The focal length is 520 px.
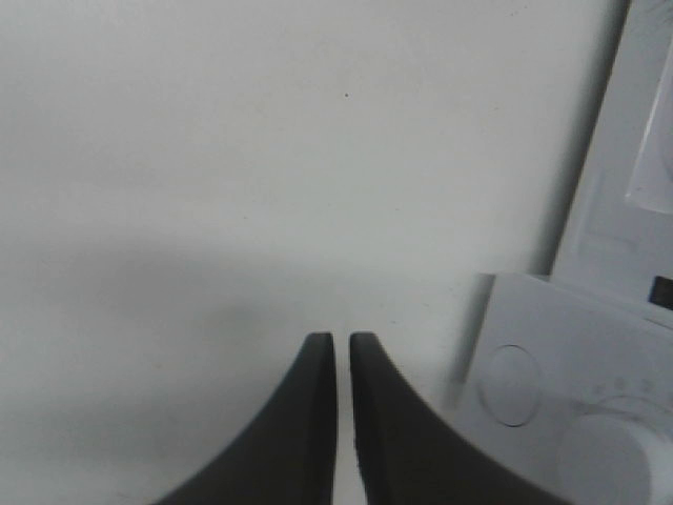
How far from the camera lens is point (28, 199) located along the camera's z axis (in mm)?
188

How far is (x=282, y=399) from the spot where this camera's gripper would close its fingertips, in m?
0.04

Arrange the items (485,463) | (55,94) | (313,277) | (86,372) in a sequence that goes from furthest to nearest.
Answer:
(313,277)
(86,372)
(55,94)
(485,463)

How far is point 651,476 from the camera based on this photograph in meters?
0.17

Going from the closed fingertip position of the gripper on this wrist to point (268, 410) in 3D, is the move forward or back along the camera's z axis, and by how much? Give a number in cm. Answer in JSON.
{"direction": "back", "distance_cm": 3.8}

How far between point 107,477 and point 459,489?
0.21 metres

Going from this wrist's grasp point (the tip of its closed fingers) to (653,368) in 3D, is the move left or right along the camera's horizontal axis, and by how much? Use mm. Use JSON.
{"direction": "right", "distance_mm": 109}

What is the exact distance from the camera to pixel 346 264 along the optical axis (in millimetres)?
246

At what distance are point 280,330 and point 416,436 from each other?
0.17 m

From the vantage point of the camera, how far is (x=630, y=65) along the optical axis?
0.718ft

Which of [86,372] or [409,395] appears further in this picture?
[86,372]

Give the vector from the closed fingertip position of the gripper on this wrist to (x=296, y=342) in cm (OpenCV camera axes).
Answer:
(-1.9, 2.0, 12.6)

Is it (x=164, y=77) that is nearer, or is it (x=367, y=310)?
(x=164, y=77)

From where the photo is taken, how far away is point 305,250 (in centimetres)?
23.6

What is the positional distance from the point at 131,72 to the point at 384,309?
0.15m

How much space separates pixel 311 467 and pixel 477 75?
0.22 meters

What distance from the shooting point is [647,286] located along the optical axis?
0.630ft

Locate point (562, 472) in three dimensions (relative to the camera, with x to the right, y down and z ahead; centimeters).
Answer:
(7.8, 8.3, 18.4)

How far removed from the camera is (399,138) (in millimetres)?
240

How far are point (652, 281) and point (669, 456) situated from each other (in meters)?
0.06

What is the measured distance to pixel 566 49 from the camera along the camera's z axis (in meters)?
0.26

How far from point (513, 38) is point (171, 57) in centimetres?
15.8

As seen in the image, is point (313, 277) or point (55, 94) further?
point (313, 277)

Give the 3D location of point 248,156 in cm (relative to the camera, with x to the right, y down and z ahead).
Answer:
(-3.6, -3.2, 21.5)

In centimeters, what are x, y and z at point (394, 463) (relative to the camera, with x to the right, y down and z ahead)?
(0.9, 3.5, 8.0)

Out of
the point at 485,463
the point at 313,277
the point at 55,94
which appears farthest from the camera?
the point at 313,277

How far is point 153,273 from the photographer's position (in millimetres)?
211
